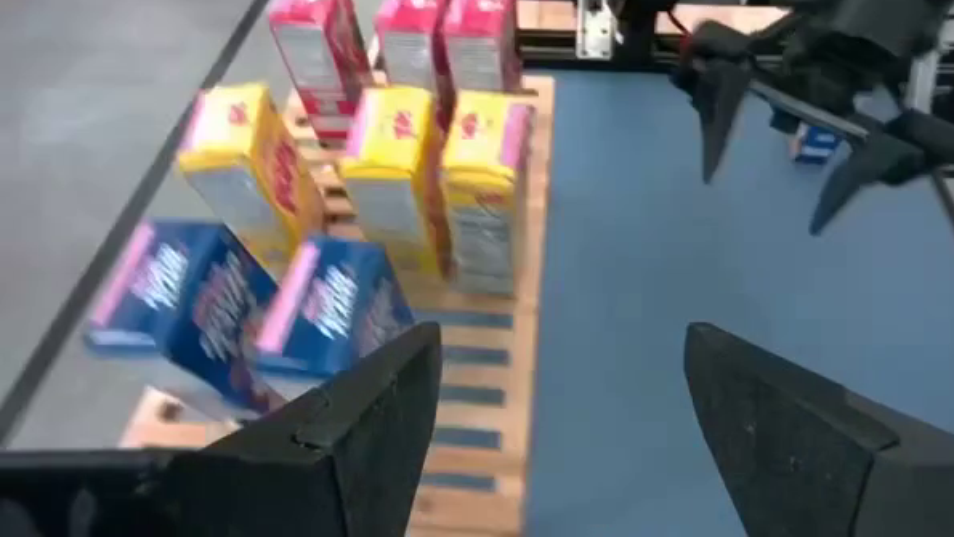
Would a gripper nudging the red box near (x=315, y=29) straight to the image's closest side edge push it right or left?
left
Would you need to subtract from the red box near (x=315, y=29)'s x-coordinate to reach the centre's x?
no
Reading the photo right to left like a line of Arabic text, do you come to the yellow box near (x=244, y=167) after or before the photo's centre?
after
